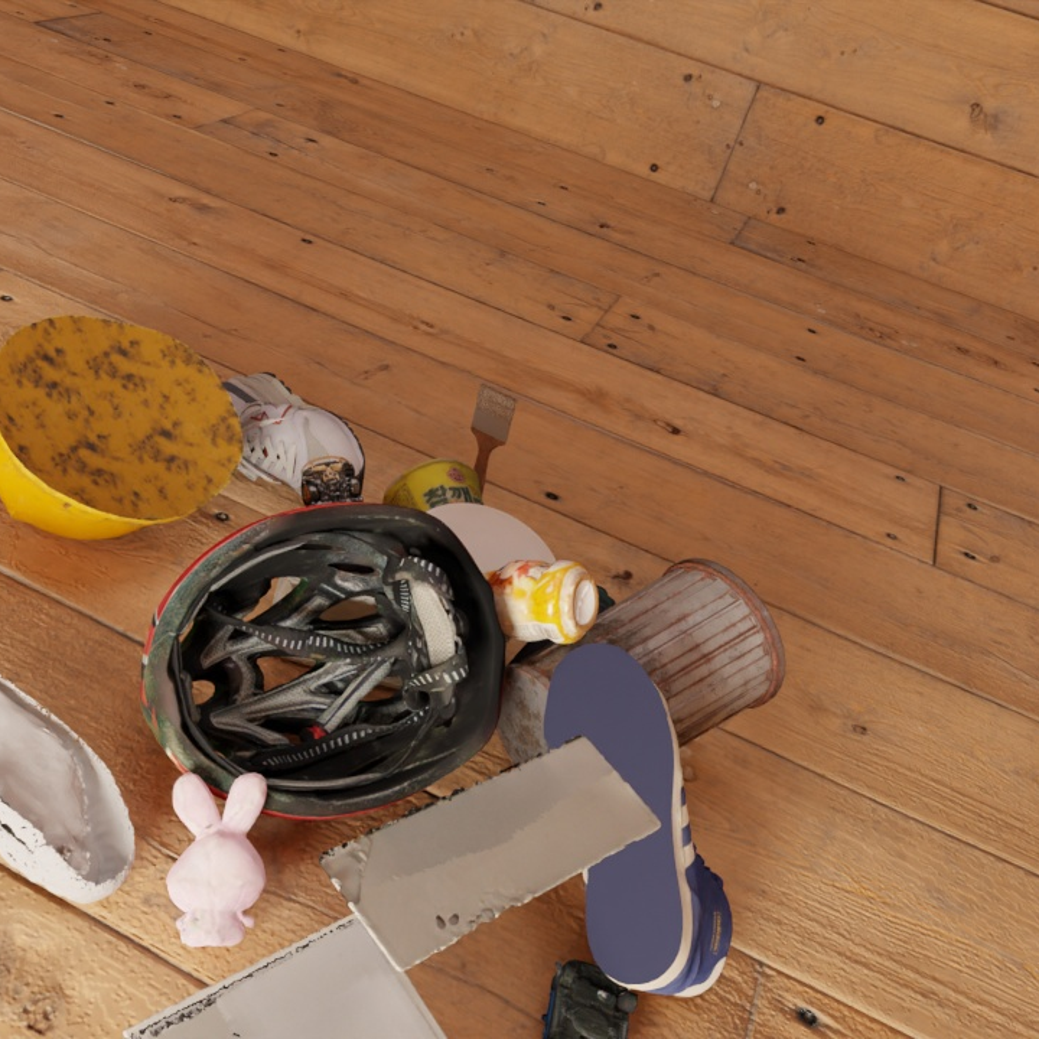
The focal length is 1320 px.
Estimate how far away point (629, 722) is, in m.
0.856
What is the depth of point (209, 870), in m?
0.826
